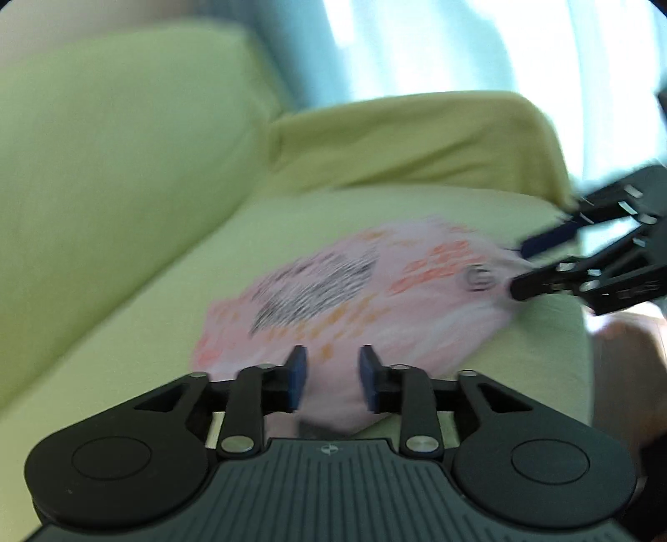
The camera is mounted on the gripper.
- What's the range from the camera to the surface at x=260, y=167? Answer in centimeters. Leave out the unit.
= 63.3
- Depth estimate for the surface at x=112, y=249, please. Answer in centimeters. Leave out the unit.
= 35.9
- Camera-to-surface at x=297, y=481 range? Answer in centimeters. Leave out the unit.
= 5.0
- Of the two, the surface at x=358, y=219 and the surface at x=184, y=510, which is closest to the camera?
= surface at x=184, y=510
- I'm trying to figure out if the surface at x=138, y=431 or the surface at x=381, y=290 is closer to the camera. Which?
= surface at x=138, y=431
